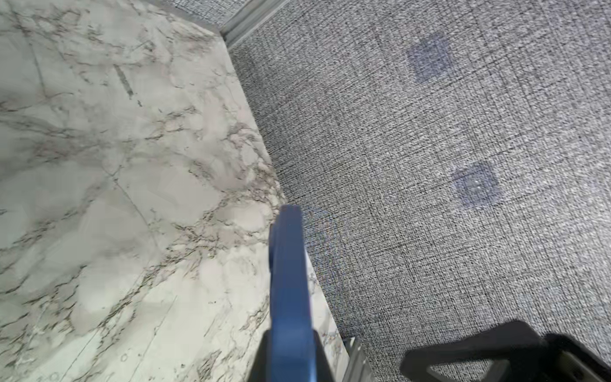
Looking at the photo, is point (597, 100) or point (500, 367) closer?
point (500, 367)

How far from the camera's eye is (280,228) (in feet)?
0.278

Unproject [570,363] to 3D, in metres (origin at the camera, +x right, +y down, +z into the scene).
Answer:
(0.152, 0.093, 0.184)

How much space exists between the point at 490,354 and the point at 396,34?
529 mm

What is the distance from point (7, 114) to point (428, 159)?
0.602m

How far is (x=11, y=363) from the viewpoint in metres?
0.193

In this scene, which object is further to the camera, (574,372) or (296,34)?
(296,34)

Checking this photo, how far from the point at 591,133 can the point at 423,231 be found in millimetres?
289

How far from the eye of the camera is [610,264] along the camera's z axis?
1.666 ft

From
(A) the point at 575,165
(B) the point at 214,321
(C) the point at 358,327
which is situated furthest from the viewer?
(C) the point at 358,327

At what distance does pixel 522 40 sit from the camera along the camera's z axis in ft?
1.632

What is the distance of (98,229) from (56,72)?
16.4 centimetres

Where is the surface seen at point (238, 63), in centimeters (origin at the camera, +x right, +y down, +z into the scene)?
(-16.4, -29.0, 69.3)

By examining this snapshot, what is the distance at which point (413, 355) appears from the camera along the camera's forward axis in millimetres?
179

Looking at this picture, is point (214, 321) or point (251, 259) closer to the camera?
point (214, 321)

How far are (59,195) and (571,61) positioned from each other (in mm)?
704

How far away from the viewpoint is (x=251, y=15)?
2.096 ft

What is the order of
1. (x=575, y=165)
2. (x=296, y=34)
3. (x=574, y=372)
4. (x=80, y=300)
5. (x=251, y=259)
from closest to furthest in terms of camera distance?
1. (x=574, y=372)
2. (x=80, y=300)
3. (x=251, y=259)
4. (x=575, y=165)
5. (x=296, y=34)

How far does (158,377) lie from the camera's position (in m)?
0.278

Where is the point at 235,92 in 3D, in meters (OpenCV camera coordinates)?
(-0.146, -0.191, 0.588)

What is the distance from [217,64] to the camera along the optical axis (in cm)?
56.5

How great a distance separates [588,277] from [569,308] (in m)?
0.058

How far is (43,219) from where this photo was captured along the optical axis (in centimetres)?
23.6
